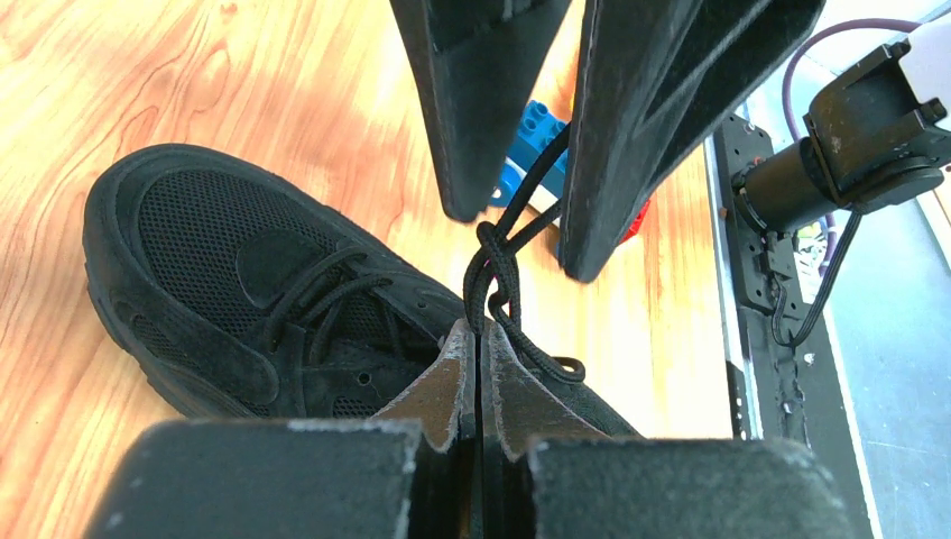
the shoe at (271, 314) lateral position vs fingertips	left by 6.5 centimeters
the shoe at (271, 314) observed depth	15.0 centimeters
